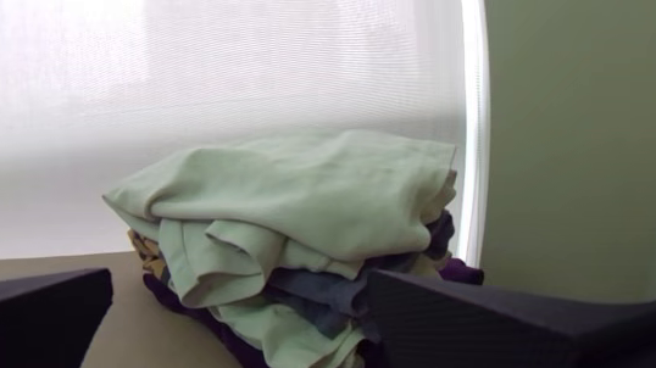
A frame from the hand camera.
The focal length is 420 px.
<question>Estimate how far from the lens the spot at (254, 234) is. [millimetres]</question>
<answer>275 mm.</answer>
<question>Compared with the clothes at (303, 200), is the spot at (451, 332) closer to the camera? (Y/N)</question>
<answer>Y.</answer>
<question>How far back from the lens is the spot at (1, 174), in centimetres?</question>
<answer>49.1 cm.</answer>
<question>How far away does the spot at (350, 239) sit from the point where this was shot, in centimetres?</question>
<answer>26.9 cm.</answer>
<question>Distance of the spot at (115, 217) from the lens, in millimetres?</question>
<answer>567 mm.</answer>
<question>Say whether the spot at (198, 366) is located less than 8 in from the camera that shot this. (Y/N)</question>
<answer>N.</answer>
